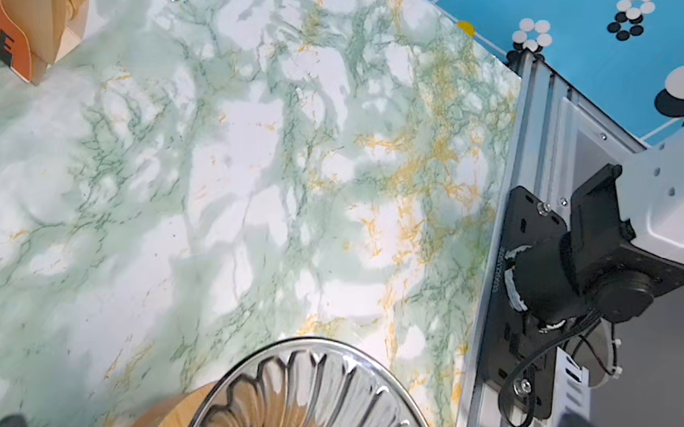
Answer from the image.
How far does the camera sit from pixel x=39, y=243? That's 31.3 cm.
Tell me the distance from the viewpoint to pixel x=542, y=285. That's 47.1 cm.
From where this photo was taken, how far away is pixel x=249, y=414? It's about 22.8 cm away.
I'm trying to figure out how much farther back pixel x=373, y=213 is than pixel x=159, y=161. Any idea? 9.0 cm more distance.
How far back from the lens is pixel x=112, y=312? 32.5 cm from the camera.
